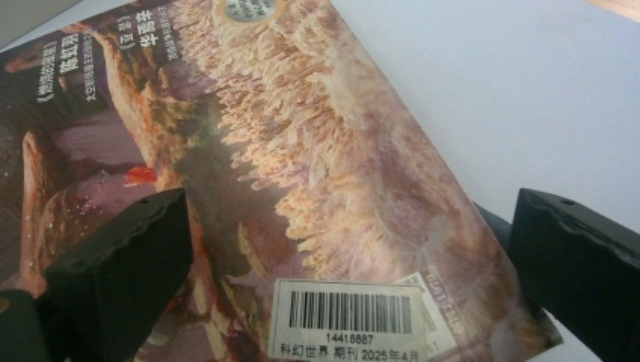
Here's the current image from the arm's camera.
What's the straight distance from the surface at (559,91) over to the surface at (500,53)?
~0.034 metres
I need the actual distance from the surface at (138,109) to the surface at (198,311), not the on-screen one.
~0.079 metres
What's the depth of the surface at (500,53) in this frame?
~0.171 metres
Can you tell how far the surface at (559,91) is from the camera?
~0.158 metres
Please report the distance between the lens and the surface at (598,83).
~0.159 metres
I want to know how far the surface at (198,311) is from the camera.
~0.089 metres
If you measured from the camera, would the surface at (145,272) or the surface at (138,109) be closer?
the surface at (145,272)
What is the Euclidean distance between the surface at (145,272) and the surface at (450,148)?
~0.127 metres
